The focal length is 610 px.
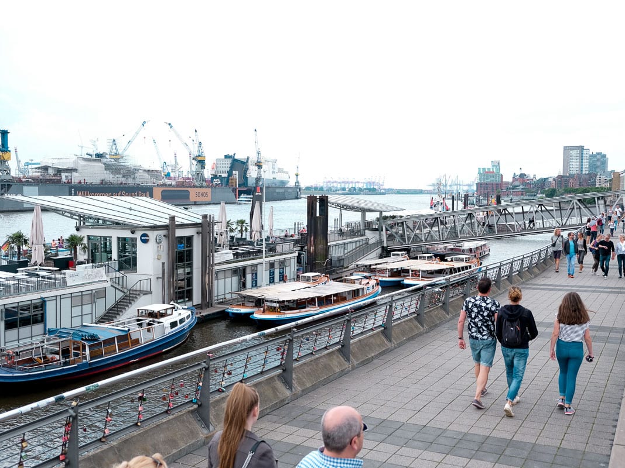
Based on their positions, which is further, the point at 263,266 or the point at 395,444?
the point at 263,266

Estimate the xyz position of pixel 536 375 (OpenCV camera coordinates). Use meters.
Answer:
(3.56, 2.25, 9.65)

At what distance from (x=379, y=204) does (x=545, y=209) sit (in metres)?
18.4

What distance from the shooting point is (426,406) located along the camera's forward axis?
27.2 feet

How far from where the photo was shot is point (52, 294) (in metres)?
26.9

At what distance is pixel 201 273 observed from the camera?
34.8m

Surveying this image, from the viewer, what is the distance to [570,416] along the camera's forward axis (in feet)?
25.3

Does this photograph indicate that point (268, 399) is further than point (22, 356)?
No

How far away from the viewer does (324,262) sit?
52.3 m

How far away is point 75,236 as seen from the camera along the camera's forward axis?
37334 millimetres

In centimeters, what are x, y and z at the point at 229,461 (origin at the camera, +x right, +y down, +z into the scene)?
(-51, 139, 370)

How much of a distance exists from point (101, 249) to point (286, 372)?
28.3 m

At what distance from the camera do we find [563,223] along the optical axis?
196 ft

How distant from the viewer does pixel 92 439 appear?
652 cm

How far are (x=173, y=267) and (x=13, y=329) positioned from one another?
9.33 metres

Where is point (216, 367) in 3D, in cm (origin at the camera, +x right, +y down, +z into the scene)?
(-125, 175, 793)

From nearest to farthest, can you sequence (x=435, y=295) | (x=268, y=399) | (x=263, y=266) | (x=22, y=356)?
1. (x=268, y=399)
2. (x=435, y=295)
3. (x=22, y=356)
4. (x=263, y=266)

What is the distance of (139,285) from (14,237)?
1543 cm

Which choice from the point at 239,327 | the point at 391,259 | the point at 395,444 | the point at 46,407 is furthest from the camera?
the point at 391,259

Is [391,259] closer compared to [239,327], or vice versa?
[239,327]

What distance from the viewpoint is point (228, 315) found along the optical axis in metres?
35.0

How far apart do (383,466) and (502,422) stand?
6.75 feet

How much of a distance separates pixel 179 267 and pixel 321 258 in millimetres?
20164
